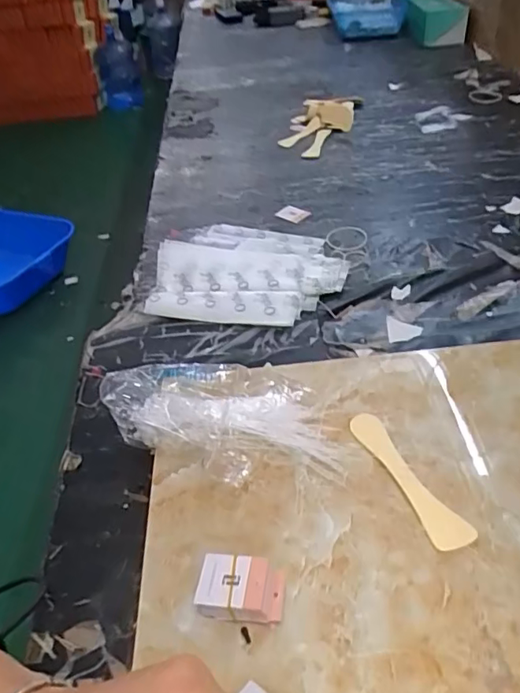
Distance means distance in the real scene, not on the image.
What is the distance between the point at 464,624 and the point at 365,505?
0.114 meters

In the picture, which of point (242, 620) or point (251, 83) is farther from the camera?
point (251, 83)

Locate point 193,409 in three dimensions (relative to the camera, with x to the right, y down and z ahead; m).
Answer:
(-0.061, 0.058, 0.500)

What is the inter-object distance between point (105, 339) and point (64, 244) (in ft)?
5.687

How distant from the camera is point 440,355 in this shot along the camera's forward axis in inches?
23.28

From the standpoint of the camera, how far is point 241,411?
50.6 cm

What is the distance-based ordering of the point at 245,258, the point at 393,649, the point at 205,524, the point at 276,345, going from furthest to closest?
1. the point at 245,258
2. the point at 276,345
3. the point at 205,524
4. the point at 393,649

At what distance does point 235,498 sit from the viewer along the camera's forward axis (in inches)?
18.96

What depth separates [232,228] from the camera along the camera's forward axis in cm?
89.7

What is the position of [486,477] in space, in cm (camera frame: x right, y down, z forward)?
(19.8, 11.5, 47.5)

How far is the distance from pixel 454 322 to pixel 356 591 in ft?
1.252

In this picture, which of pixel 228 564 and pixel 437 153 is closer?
pixel 228 564

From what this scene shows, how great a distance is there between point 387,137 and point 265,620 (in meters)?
1.068

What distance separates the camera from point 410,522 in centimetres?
44.9

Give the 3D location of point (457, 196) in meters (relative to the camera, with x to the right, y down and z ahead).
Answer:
(0.332, -0.252, 0.914)

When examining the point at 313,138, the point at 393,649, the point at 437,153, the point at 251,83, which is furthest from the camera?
the point at 251,83

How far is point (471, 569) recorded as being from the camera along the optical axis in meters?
0.417

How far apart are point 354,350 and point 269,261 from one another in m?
0.188

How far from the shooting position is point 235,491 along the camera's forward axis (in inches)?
19.17

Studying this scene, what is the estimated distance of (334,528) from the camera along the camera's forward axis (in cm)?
45.2

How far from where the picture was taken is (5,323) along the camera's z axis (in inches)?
81.14

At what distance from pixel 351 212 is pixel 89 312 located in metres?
1.377

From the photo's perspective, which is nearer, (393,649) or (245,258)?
(393,649)
